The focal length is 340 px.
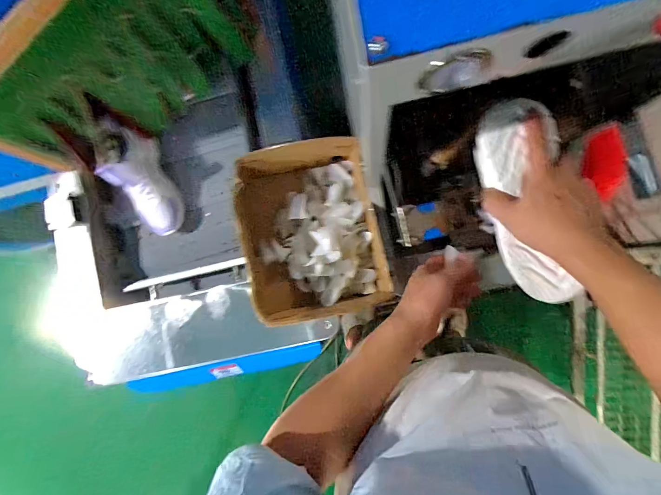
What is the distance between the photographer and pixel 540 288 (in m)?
0.448

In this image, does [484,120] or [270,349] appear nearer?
[484,120]

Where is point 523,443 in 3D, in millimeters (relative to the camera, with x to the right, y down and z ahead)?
(161, 164, 288)

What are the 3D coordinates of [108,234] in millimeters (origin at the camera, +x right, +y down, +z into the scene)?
(-559, -32, 865)

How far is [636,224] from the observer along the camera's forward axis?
3.481ft

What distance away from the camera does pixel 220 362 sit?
81.9 cm

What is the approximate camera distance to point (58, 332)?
3.020 feet

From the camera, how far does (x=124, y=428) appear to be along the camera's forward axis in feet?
5.105

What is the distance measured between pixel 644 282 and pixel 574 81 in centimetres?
30.6

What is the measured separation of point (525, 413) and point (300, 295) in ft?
1.537

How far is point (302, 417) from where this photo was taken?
403 mm

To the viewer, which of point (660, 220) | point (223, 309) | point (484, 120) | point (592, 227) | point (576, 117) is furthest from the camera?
point (660, 220)

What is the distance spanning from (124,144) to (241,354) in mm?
537

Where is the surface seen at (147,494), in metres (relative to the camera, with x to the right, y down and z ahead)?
(-0.845, 1.143, 1.589)

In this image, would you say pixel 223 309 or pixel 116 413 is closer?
pixel 223 309

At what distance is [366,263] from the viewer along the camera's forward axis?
2.276ft

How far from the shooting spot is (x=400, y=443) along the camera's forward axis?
324 mm

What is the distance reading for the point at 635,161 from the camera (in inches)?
17.77

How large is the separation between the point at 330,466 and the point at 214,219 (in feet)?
2.049

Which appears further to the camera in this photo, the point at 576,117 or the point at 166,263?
the point at 166,263

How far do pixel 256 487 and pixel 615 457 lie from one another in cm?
28.6

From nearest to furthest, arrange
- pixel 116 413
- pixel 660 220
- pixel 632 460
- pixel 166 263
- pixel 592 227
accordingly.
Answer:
pixel 632 460
pixel 592 227
pixel 166 263
pixel 660 220
pixel 116 413

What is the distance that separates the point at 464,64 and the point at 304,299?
0.531 metres
